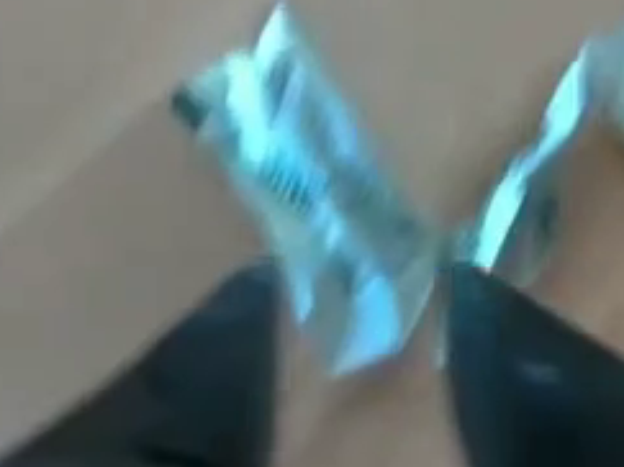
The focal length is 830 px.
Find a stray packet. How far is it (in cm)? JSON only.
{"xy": [265, 111], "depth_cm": 14.5}
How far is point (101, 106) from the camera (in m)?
0.139
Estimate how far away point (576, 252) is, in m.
0.164
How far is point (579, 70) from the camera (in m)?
0.163
